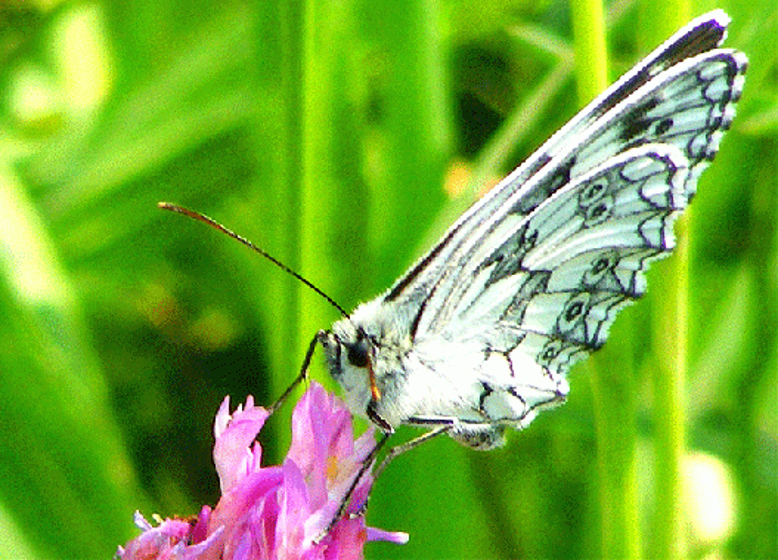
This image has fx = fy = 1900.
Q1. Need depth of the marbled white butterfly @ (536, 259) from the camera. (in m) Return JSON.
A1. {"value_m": 0.111}

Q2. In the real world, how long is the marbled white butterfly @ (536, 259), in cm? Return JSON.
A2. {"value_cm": 3.6}

